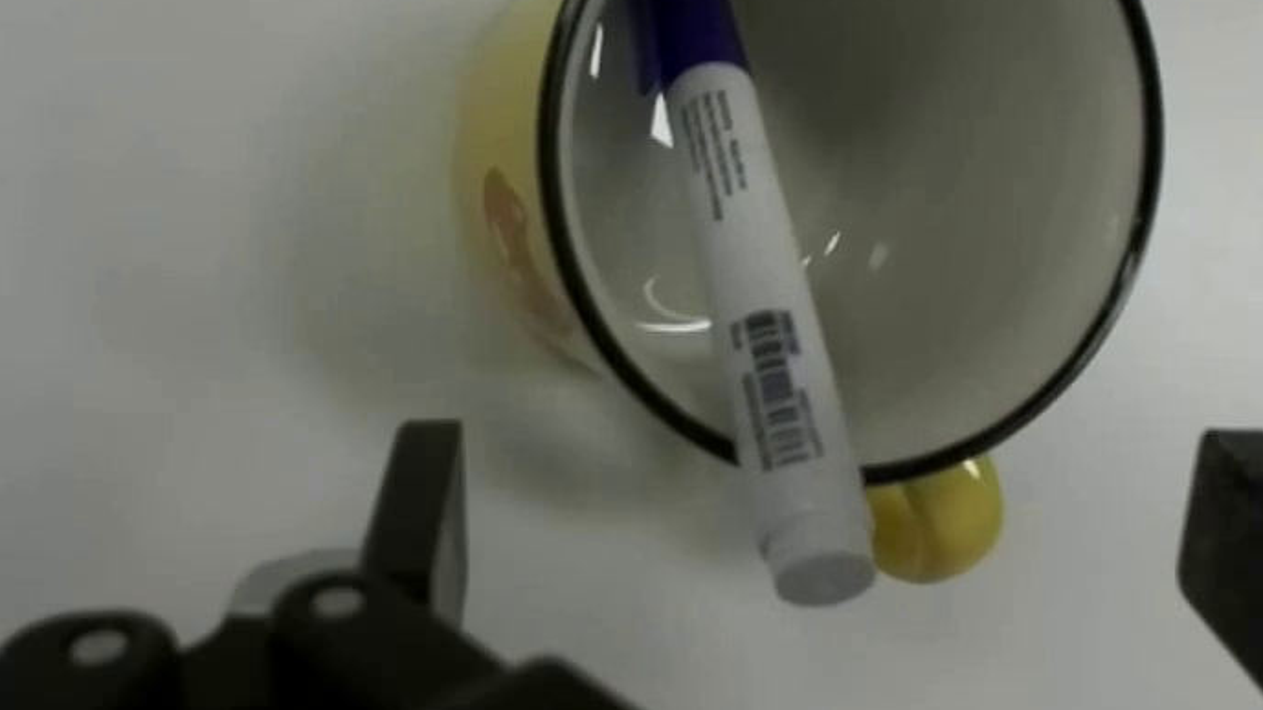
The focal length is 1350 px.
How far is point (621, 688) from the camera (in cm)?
27.1
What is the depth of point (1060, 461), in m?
0.296
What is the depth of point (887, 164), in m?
0.245
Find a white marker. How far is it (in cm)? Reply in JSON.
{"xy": [804, 499], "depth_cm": 16.1}
